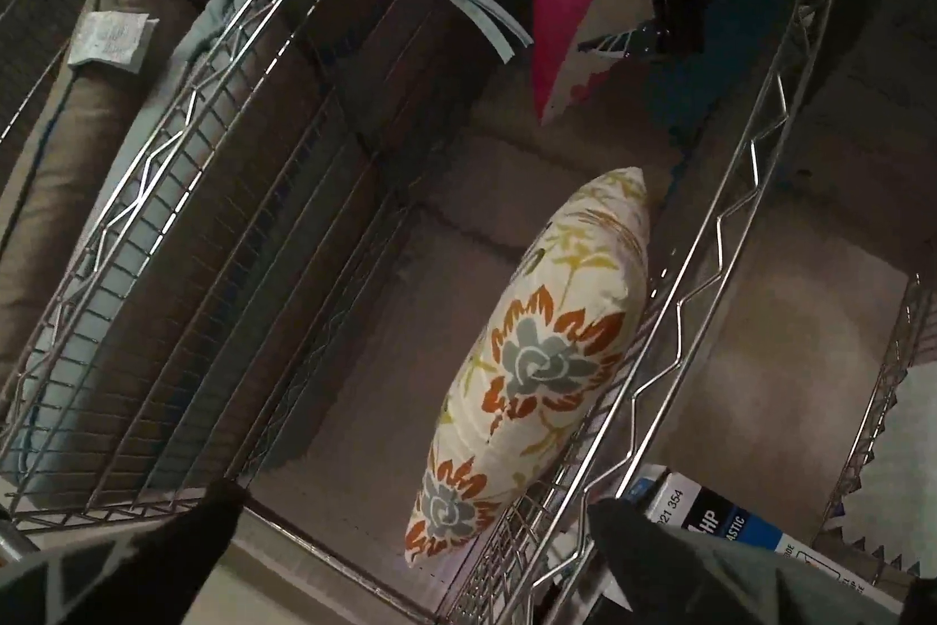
Does the cushion at 548,353 fit in 20 cm of space side to side?
Yes

If I'm looking through this camera, how far away is the cushion at 548,353?
32.9 cm

How long do you think the cushion at 548,353 is?
40.0 cm

